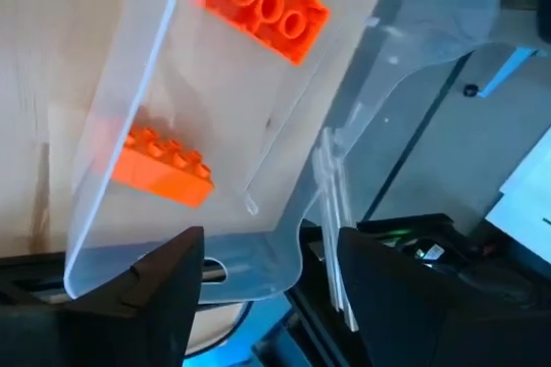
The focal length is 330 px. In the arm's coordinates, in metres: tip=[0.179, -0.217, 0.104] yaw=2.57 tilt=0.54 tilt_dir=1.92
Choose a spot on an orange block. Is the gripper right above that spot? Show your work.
Orange block: pixel (160, 169)
Where the gripper would land: (175, 106)
Offset right in the image ≈ -0.021 m
Offset up in the image ≈ -0.017 m
Image right, in the arm's axes = (cos(yaw), sin(yaw)) = (cos(2.57), sin(2.57)) = (-0.841, 0.541)
Image up, in the arm's axes = (-sin(yaw), cos(yaw)) = (-0.541, -0.841)
Move = offset right · image right + offset up · image up = -0.021 · (-0.841, 0.541) + (-0.017) · (-0.541, -0.841) = (0.027, 0.003) m
Target = tip + move = (0.179, -0.217) + (0.027, 0.003) = (0.206, -0.214) m
Distance to move = √(0.027² + 0.003²) = 0.027 m
Lined up (within 0.02 m)? 0.027 ≥ 0.02, so no
